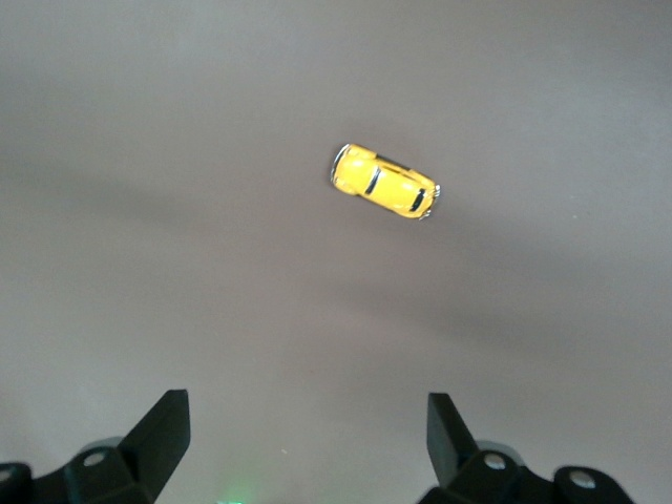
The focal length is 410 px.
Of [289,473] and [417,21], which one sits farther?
[289,473]

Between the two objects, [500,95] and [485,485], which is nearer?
[485,485]

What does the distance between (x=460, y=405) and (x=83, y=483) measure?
1.659 ft

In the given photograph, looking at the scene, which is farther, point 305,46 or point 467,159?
point 467,159

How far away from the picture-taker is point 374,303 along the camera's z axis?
481 mm

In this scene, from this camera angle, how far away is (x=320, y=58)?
391mm

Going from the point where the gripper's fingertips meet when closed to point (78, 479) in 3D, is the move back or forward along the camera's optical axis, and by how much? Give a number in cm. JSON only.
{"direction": "back", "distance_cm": 6.6}

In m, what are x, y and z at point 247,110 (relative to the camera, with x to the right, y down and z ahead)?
(-0.092, -0.144, 0.408)

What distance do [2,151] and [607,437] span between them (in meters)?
0.809

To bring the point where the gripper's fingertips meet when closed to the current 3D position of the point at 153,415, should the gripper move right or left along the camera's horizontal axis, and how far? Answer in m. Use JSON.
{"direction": "left", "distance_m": 0.048}

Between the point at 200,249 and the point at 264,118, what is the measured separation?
0.536ft

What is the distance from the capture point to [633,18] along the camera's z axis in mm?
375

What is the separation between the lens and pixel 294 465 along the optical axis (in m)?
0.571

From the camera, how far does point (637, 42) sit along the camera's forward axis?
1.252ft

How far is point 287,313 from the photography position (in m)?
0.486

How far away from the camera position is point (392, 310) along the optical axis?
483 millimetres

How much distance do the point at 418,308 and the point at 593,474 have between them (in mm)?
386

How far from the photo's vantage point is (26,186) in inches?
17.22

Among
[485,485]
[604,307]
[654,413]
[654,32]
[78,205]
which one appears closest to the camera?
[485,485]

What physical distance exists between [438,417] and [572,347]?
451 mm

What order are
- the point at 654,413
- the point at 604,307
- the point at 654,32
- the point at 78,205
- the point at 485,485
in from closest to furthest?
1. the point at 485,485
2. the point at 654,32
3. the point at 78,205
4. the point at 604,307
5. the point at 654,413

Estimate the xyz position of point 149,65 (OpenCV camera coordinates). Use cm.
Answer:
(-18.5, -18.4, 39.4)

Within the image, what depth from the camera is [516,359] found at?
50.3cm

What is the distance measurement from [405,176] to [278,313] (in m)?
0.219

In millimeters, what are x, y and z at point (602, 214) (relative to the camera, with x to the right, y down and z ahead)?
(287, -42, 439)

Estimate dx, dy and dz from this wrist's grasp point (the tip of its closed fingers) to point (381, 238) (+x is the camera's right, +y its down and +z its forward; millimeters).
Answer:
(59, -76, 290)

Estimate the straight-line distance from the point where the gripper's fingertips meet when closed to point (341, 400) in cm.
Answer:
38.9
